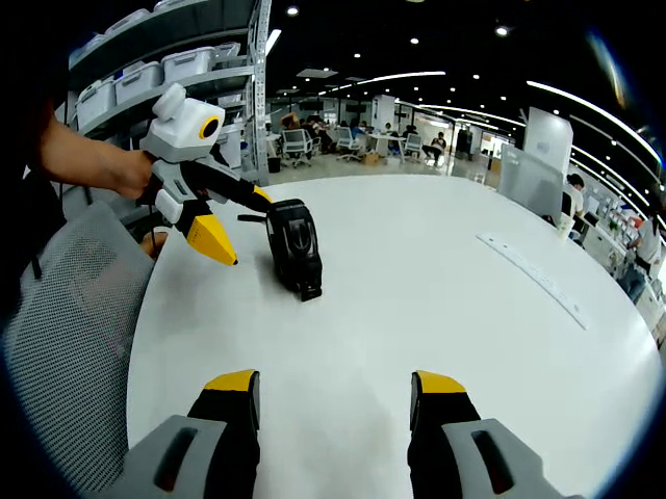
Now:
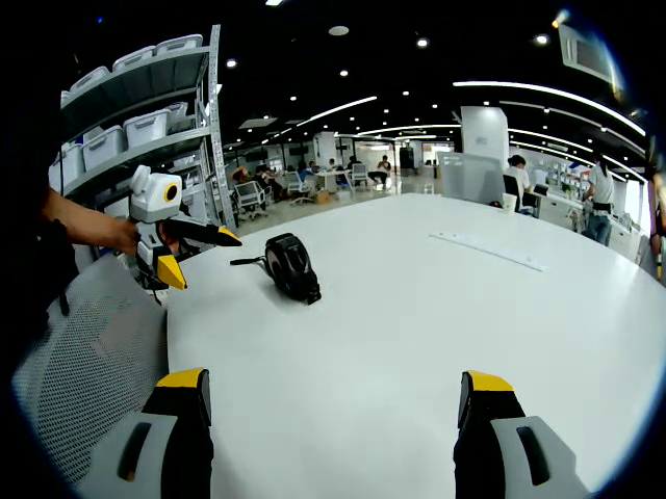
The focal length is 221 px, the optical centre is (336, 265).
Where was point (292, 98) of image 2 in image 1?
[356, 55]
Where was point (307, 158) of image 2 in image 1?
[363, 117]
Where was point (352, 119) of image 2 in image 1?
[416, 89]
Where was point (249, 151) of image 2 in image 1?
[304, 99]
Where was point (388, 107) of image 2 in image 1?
[455, 86]
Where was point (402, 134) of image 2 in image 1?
[464, 117]
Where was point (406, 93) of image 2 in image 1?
[476, 76]
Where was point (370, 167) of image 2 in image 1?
[426, 141]
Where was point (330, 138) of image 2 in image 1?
[390, 103]
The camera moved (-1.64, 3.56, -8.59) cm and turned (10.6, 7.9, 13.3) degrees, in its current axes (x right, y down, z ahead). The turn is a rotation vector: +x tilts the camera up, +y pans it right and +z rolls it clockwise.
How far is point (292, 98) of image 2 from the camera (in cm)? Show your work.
Same point in image 1: (356, 55)
Lens distortion: too large to triangulate
Depth by eye ≈ 369.0 cm
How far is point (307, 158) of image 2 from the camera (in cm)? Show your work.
Same point in image 1: (363, 117)
Lens distortion: too large to triangulate
Depth by eye ≈ 533.4 cm
